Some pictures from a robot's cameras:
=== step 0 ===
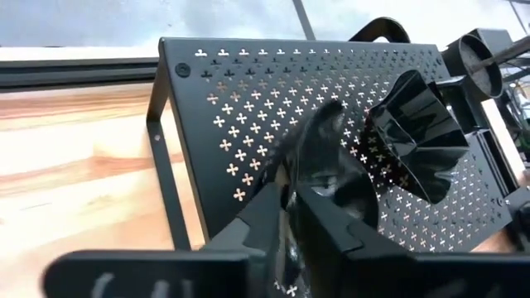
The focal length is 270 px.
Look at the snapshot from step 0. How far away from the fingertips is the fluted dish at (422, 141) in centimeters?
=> 17.9 centimetres
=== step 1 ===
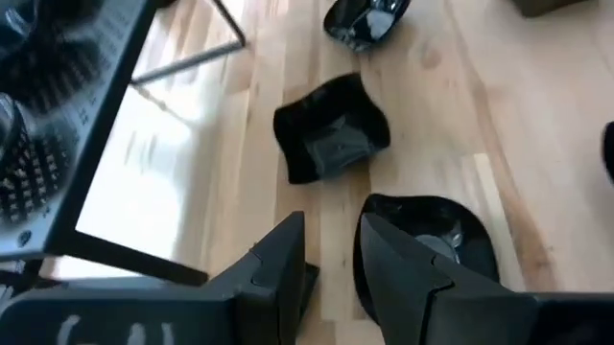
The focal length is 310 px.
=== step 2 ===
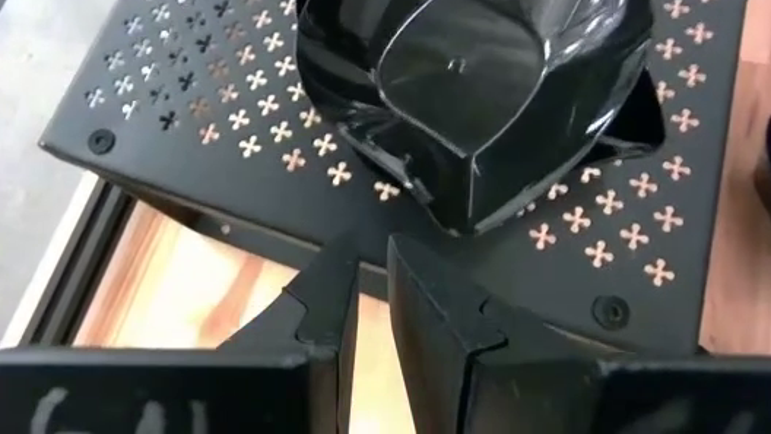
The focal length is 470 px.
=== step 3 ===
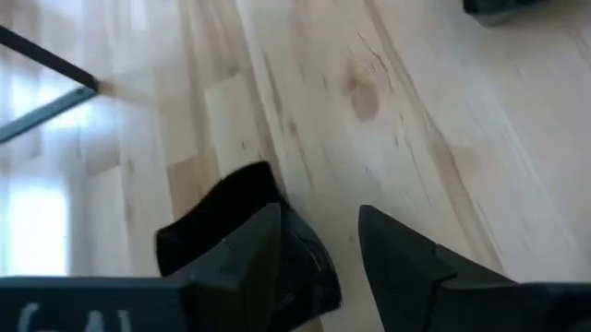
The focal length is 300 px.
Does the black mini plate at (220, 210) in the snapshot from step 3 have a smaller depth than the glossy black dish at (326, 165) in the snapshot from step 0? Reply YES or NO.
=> NO
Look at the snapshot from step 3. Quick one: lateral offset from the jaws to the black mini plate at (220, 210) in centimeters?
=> left: 6.0 centimetres
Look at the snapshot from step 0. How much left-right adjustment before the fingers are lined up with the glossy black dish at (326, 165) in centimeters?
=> right: 2.6 centimetres
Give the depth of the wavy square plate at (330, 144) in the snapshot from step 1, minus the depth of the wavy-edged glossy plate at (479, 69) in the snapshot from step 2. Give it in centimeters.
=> 16.0 centimetres
